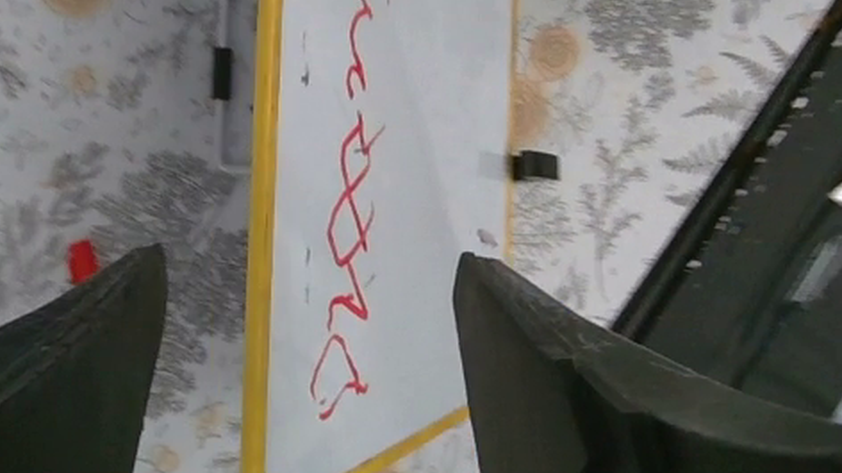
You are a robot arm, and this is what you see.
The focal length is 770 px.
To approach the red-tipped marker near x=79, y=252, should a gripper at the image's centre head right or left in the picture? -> left
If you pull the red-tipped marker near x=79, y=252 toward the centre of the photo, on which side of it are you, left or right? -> right
